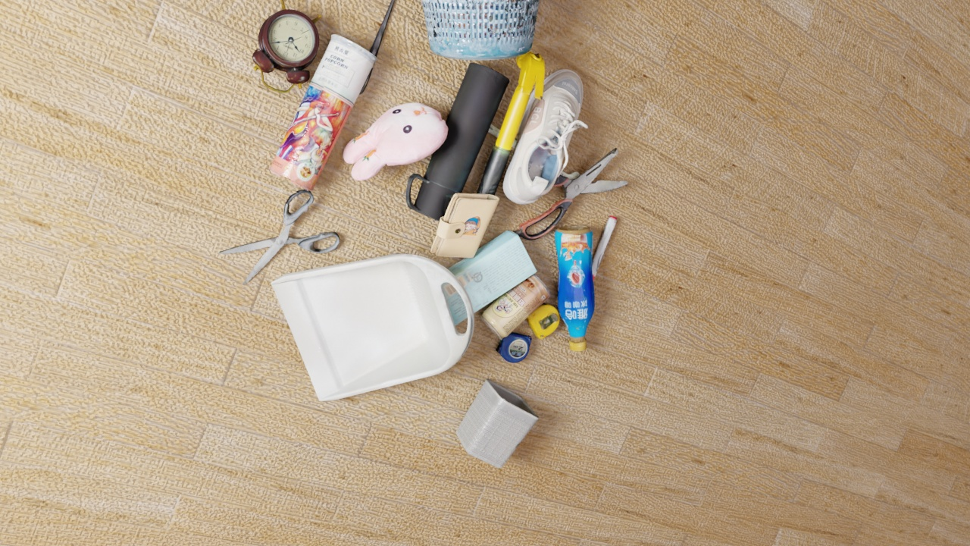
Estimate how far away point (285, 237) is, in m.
1.033
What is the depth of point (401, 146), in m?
1.000
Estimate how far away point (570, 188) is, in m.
1.161
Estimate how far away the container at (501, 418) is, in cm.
120.4
